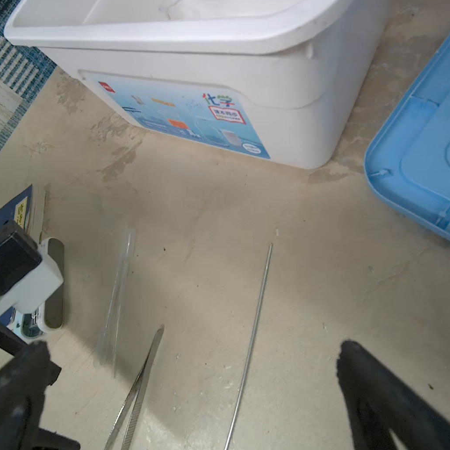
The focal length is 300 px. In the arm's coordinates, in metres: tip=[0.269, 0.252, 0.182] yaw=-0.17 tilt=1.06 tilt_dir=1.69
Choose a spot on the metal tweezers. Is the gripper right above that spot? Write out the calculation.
Metal tweezers: at (138, 388)
Going straight down, the gripper lands at: (290, 371)
Error right in the picture: about -0.136 m
Error up in the picture: about -0.011 m
Picture right, in the arm's axes = (cos(yaw), sin(yaw)) = (cos(-0.17), sin(-0.17)) = (0.986, -0.169)
Picture up, in the arm's axes = (-sin(yaw), cos(yaw)) = (0.169, 0.986)
Move = error right * picture right + error up * picture up = -0.136 * (0.986, -0.169) + (-0.011) * (0.169, 0.986) = (-0.136, 0.012) m
New position = tip + move = (0.269, 0.252) + (-0.136, 0.012) = (0.133, 0.264) m
Distance to move = sqrt((-0.136)^2 + 0.012^2) = 0.137 m
Lined up (within 0.02 m)? 0.137 >= 0.02, so no
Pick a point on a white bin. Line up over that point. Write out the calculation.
White bin: at (235, 70)
Going straight down, the gripper lands at: (290, 371)
Error right in the picture: about 0.019 m (measured parallel to the ground, though from here the point appears left of the landing spot)
Error up in the picture: about 0.143 m
Picture right, in the arm's axes = (cos(yaw), sin(yaw)) = (cos(-0.17), sin(-0.17)) = (0.986, -0.169)
Picture up, in the arm's axes = (-sin(yaw), cos(yaw)) = (0.169, 0.986)
Move = error right * picture right + error up * picture up = 0.019 * (0.986, -0.169) + 0.143 * (0.169, 0.986) = (0.043, 0.138) m
New position = tip + move = (0.269, 0.252) + (0.043, 0.138) = (0.312, 0.390) m
Distance to move = sqrt(0.043^2 + 0.138^2) = 0.145 m
Lined up already (within 0.02 m)? 0.145 >= 0.02, so no
